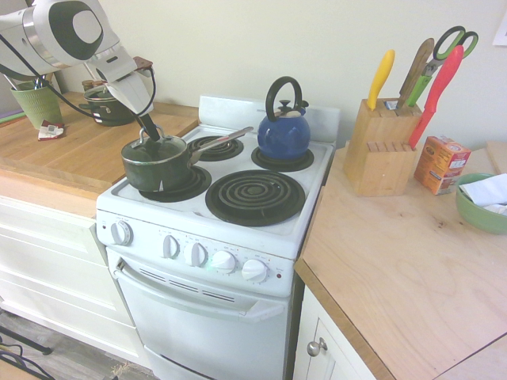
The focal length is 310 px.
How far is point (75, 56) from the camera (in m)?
0.499
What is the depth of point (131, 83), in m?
0.584
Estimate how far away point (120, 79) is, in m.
0.580
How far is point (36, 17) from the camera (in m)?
0.462
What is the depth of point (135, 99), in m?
0.596
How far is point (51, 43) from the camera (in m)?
0.474
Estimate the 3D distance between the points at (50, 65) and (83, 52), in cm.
6.2
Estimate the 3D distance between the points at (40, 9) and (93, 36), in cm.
7.6
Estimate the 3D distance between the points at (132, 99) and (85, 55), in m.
0.107
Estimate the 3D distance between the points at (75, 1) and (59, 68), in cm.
11.1
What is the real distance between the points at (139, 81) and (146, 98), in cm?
3.3
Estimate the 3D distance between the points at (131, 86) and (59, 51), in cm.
12.7
